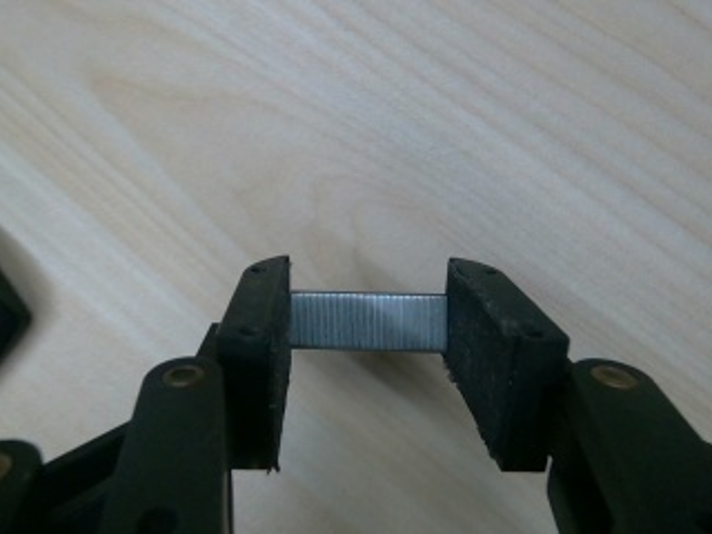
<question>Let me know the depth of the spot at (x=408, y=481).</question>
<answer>130 mm.</answer>
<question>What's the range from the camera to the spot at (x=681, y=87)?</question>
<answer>139 mm.</answer>
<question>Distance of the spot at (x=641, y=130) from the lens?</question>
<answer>138 mm.</answer>
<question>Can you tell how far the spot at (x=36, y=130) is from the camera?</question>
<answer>139 mm.</answer>
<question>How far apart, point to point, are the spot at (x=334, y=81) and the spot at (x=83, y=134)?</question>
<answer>76 mm.</answer>
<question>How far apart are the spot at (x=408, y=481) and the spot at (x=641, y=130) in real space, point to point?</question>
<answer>116 mm.</answer>
